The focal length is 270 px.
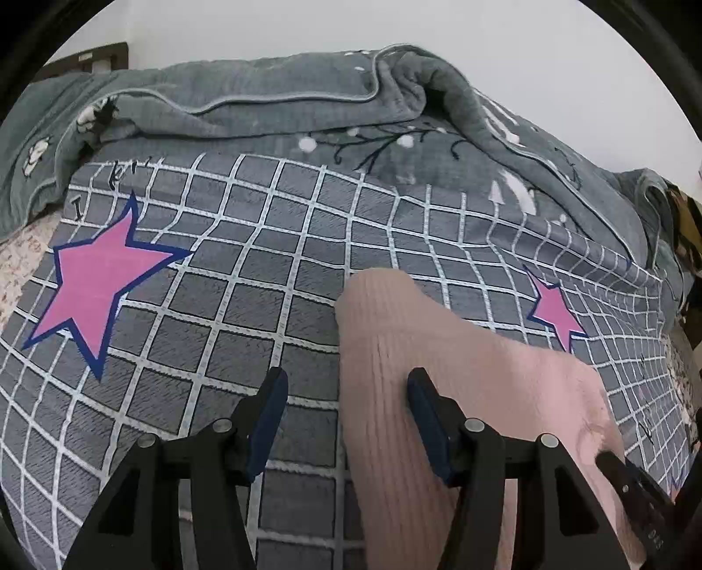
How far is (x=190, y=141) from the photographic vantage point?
22.3 cm

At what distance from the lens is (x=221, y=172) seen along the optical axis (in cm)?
21.8

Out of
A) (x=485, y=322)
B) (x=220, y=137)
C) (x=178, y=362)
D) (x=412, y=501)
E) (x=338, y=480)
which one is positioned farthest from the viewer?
(x=220, y=137)

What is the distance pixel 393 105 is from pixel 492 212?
0.172 metres

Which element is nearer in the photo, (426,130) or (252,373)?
(252,373)

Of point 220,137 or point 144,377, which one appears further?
point 220,137

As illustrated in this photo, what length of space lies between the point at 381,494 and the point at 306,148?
0.303 meters

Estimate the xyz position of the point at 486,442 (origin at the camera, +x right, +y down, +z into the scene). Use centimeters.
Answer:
(4.2, 4.1, 6.6)

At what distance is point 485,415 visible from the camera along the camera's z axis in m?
0.115

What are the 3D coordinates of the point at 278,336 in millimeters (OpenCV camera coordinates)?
(-43, 20, 166)

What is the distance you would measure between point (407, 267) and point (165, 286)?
0.200 m

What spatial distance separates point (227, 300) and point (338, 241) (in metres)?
0.118

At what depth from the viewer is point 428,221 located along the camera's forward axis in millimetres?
283

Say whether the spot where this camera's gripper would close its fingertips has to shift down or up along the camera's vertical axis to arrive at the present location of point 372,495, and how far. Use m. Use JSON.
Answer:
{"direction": "down", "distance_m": 0.040}

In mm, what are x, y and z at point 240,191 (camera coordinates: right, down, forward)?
(-103, -109, 229)

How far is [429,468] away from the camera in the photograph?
0.087 meters

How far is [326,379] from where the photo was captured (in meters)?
0.154

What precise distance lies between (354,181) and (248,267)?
5.78 inches

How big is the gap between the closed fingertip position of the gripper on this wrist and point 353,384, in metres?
0.010

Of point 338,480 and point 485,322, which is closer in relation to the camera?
point 338,480

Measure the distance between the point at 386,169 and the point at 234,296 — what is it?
211 millimetres

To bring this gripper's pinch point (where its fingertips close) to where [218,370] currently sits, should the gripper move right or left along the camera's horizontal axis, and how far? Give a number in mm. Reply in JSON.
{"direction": "left", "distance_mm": 74}

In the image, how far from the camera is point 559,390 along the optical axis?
0.135 meters

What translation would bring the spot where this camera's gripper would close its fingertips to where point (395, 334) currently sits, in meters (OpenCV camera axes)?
(0.024, -0.020, 0.002)

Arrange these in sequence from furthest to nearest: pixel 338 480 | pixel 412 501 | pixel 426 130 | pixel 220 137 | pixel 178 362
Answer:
pixel 426 130
pixel 220 137
pixel 178 362
pixel 338 480
pixel 412 501

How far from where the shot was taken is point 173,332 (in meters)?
0.146

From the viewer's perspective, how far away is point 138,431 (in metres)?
0.101
